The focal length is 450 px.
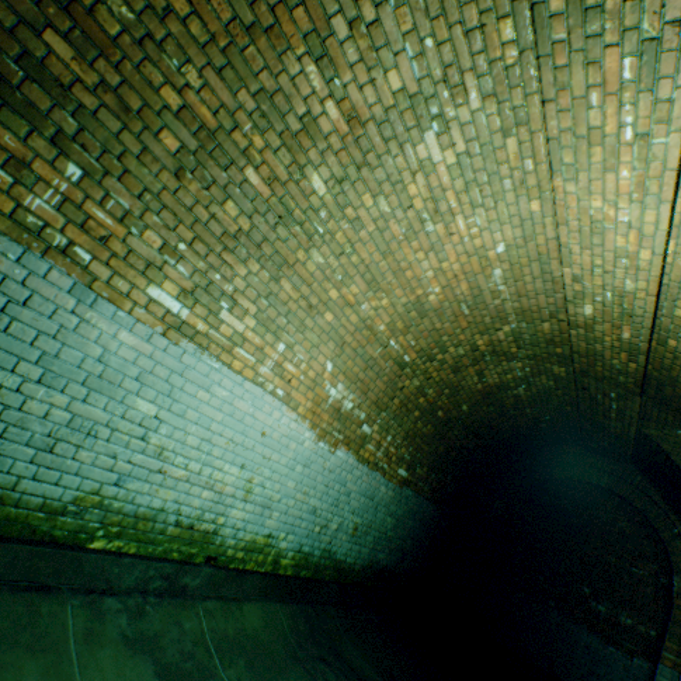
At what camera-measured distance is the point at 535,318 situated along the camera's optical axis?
5.62 m

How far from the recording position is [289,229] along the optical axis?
3777mm

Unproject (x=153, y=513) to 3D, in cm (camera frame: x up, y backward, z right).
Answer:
(-140, -355, -151)

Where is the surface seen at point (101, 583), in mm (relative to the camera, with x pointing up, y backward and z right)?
(-1783, -3191, -1746)

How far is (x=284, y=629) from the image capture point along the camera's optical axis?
15.1 ft

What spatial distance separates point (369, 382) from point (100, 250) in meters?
3.48

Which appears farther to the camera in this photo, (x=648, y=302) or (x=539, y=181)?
(x=648, y=302)

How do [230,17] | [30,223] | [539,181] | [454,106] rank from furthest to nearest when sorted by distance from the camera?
[539,181] → [454,106] → [230,17] → [30,223]

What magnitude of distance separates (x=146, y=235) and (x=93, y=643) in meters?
2.69

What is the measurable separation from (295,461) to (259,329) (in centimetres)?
169

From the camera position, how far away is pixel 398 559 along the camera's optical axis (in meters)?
7.74

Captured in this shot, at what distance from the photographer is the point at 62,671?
8.26 feet

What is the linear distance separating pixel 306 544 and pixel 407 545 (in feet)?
10.7

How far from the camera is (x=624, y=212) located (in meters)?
3.62

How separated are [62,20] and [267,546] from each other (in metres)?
4.65

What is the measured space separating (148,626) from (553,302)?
5.09 m

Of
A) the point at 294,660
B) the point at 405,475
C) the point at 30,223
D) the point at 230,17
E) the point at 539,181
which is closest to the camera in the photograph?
the point at 30,223

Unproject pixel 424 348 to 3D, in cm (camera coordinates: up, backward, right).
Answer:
(-12, -582, 109)

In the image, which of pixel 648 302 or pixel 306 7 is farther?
pixel 648 302

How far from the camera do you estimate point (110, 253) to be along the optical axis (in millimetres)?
2865

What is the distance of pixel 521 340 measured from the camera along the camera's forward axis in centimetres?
610

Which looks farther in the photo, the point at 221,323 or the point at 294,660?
the point at 294,660

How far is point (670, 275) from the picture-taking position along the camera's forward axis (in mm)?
4120
